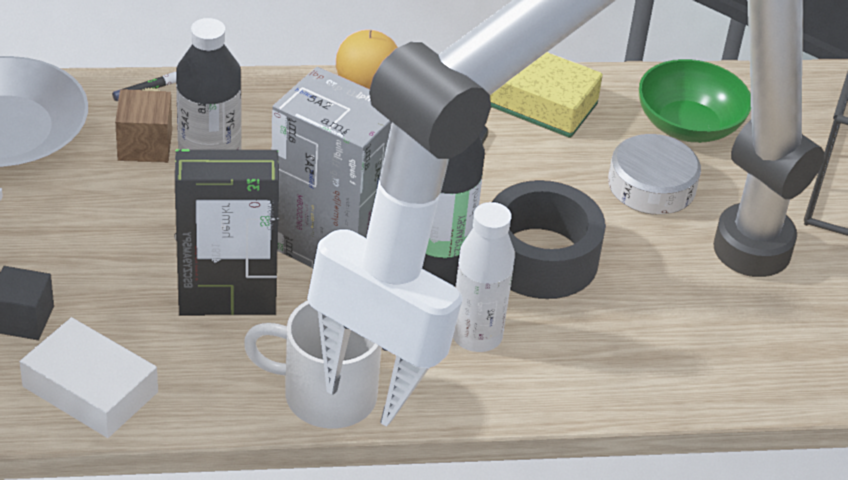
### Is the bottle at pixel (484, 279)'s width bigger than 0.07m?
no

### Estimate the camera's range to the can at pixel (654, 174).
1.73m

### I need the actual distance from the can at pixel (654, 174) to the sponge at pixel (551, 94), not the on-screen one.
0.14m

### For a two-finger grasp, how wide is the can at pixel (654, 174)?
0.08m

